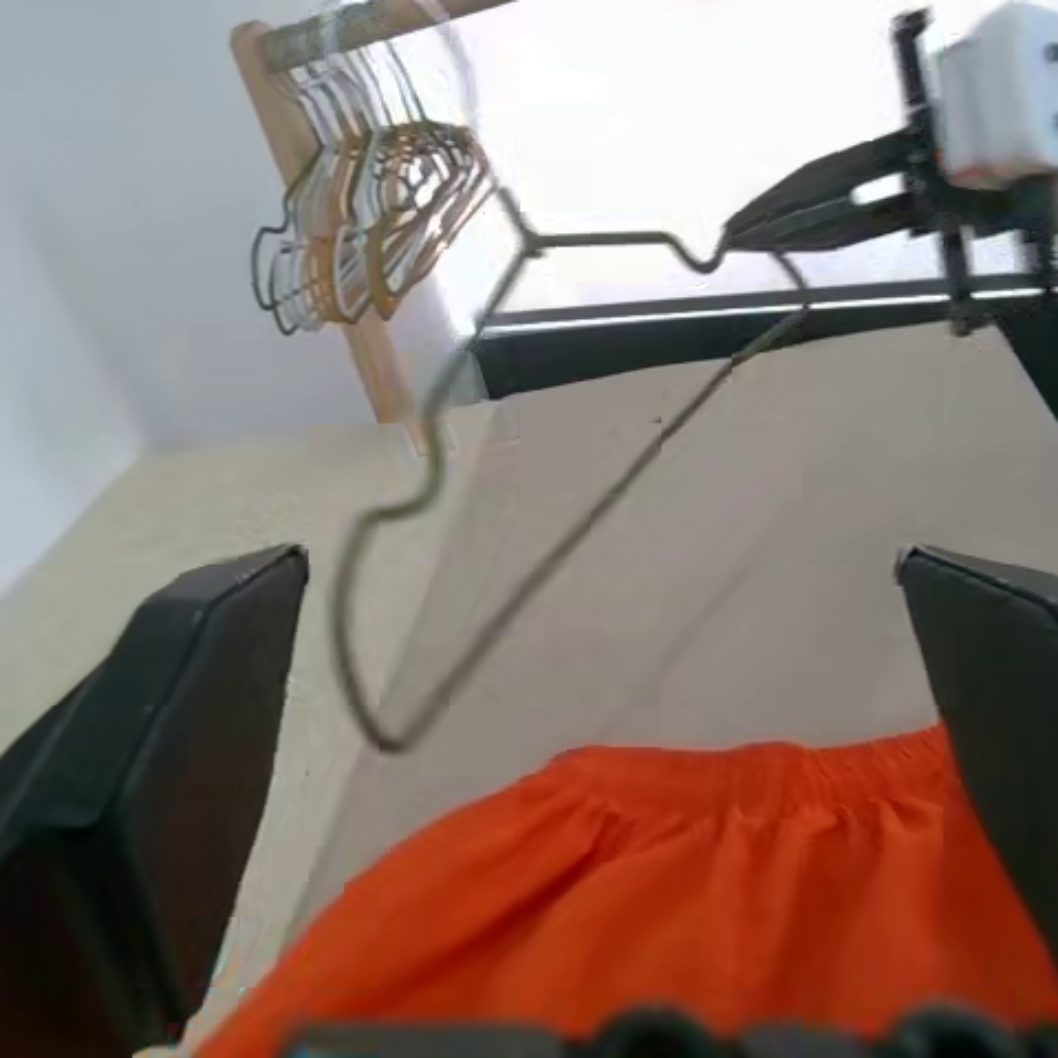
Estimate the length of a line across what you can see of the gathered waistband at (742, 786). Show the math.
True size ≈ 2.7 cm
Edges: (740, 748), (744, 810)
Size in pixels = √((744 − 740)² + (810 − 748)²) = 62 px
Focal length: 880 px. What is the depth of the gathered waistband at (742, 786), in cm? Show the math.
Depth = focal length × true size / size in pixels = 880 × 2.7 / 62 = 38.3 cm
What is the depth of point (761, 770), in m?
0.36
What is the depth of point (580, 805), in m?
0.36
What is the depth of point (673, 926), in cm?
30.9
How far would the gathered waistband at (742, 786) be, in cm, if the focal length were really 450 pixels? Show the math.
Depth = focal length × true size / size in pixels = 450 × 2.7 / 62 = 19.6 cm
